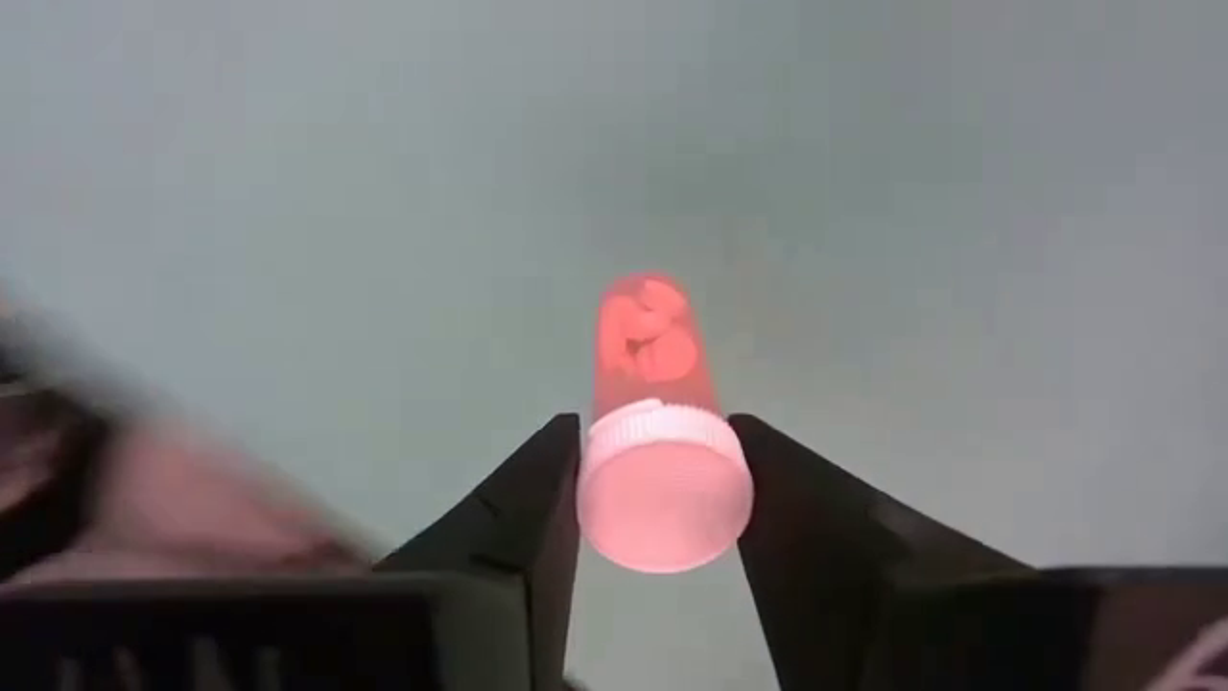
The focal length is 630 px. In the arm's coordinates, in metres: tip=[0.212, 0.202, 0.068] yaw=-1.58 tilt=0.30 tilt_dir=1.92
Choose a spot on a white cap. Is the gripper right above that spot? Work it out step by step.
White cap: at (659, 452)
Going straight down, the gripper lands at: (671, 451)
Gap right in the image ≈ 0.002 m
Gap up in the image ≈ 0.016 m
Image right, in the arm's axes = (cos(yaw), sin(yaw)) = (cos(-1.58), sin(-1.58)) = (-0.009, -1.000)
Image up, in the arm's axes = (-sin(yaw), cos(yaw)) = (1.000, -0.009)
Move = gap right × image right + gap up × image up = 0.002 × (-0.009, -1.000) + 0.016 × (1.000, -0.009) = (0.016, -0.002) m
Goal = tip + move = (0.212, 0.202) + (0.016, -0.002) = (0.228, 0.200) m
Distance to move = √(0.016² + (-0.002)²) = 0.016 m
Lined up (within 0.02 m)? 0.016 < 0.02, so yes
